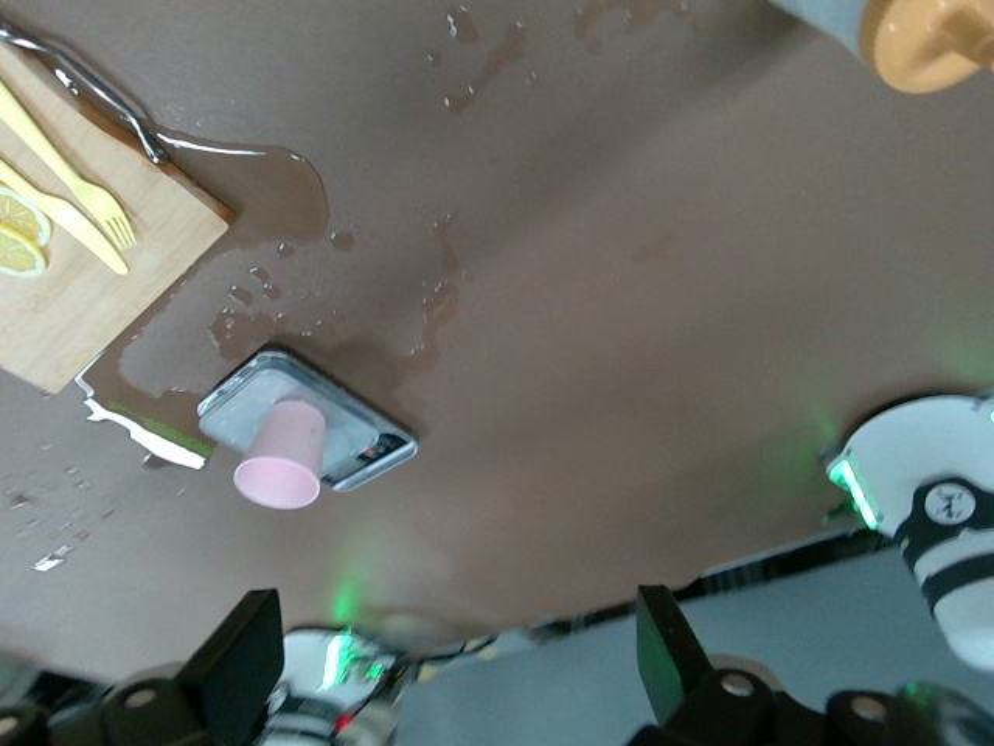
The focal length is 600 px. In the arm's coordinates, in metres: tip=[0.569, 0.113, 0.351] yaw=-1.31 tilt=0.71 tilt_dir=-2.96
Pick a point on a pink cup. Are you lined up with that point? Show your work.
Pink cup: pixel (277, 473)
Spot straight below the gripper: (513, 80)
Gap right in the image ≈ -0.204 m
Gap up in the image ≈ -0.293 m
Image right, in the arm's axes = (cos(yaw), sin(yaw)) = (cos(-1.31), sin(-1.31)) = (0.258, -0.966)
Image up, in the arm's axes = (-sin(yaw), cos(yaw)) = (0.966, 0.258)
Move = gap right × image right + gap up × image up = -0.204 × (0.258, -0.966) + (-0.293) × (0.966, 0.258) = (-0.336, 0.121) m
Target = tip + move = (0.569, 0.113) + (-0.336, 0.121) = (0.233, 0.234) m
Distance to move = √((-0.336)² + 0.121²) = 0.357 m
Lined up (within 0.02 m)? 0.357 ≥ 0.02, so no
